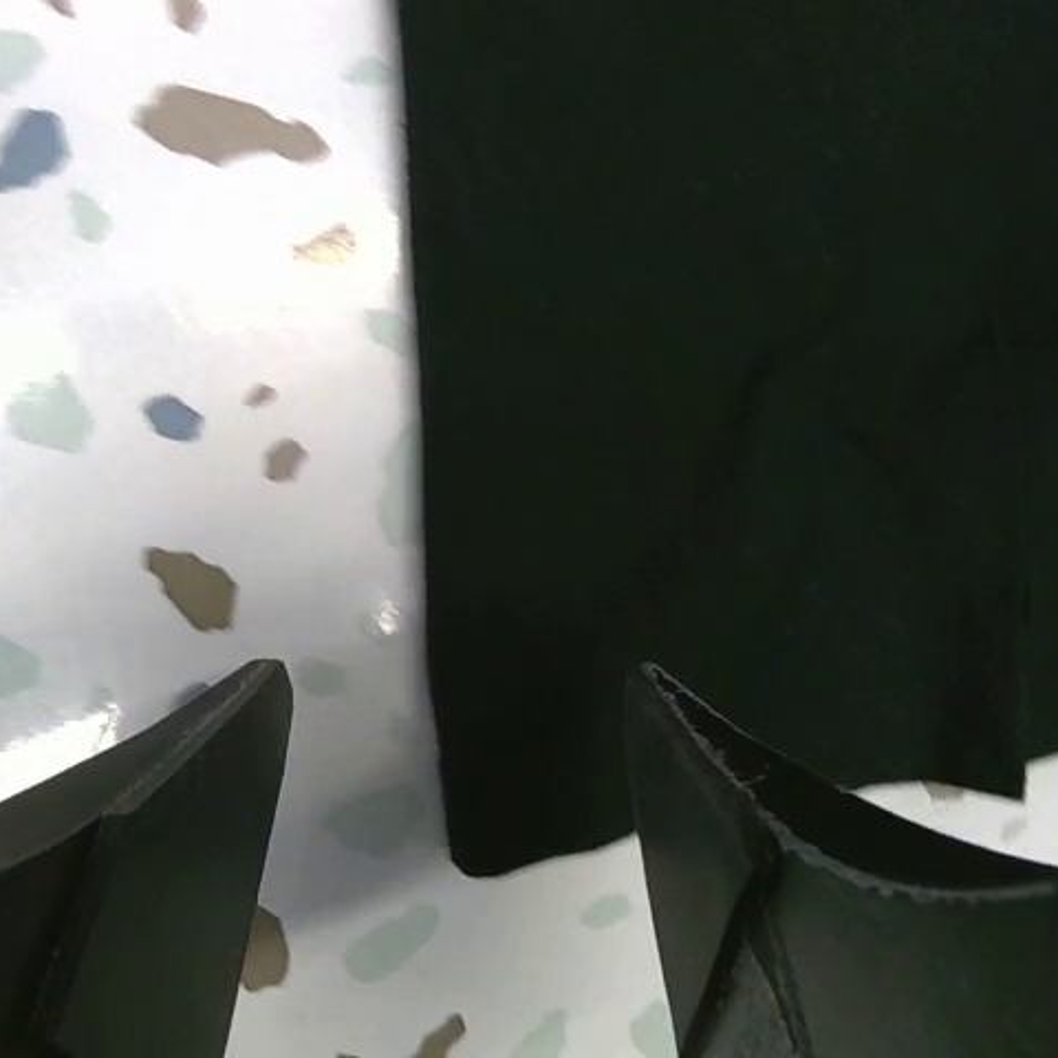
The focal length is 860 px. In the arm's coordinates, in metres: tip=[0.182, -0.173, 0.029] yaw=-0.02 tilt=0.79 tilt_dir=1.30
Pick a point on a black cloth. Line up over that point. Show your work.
Black cloth: at (803, 287)
Where the gripper would land: (432, 652)
Gap right in the image ≈ 0.080 m
Gap up in the image ≈ 0.075 m
Image right, in the arm's axes = (cos(yaw), sin(yaw)) = (cos(-0.02), sin(-0.02)) = (1.000, -0.020)
Image up, in the arm's axes = (-sin(yaw), cos(yaw)) = (0.020, 1.000)
Move = gap right × image right + gap up × image up = 0.080 × (1.000, -0.020) + 0.075 × (0.020, 1.000) = (0.082, 0.073) m
Target = tip + move = (0.182, -0.173) + (0.082, 0.073) = (0.264, -0.100) m
Distance to move = √(0.082² + 0.073²) = 0.110 m
Lined up already (within 0.02 m)? 0.110 ≥ 0.02, so no
